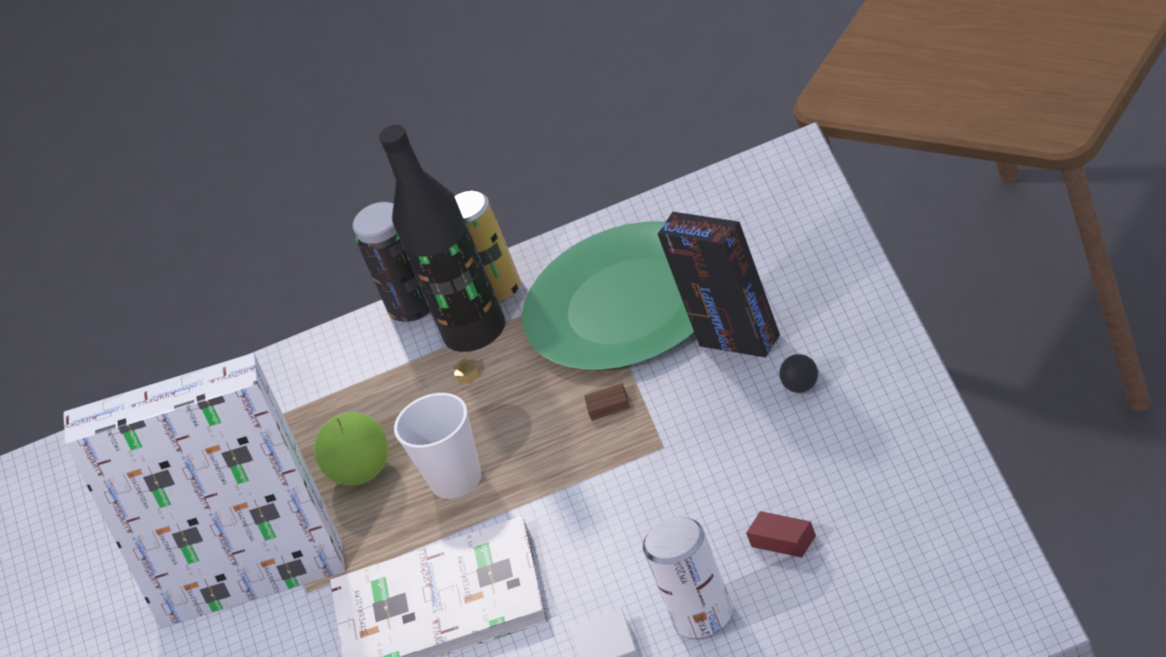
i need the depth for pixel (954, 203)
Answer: 20.5ft
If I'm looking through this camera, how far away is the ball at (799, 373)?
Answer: 15.7ft
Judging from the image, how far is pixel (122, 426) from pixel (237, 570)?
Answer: 0.8ft
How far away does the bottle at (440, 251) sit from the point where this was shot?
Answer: 16.2ft
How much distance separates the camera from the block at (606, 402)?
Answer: 16.0ft
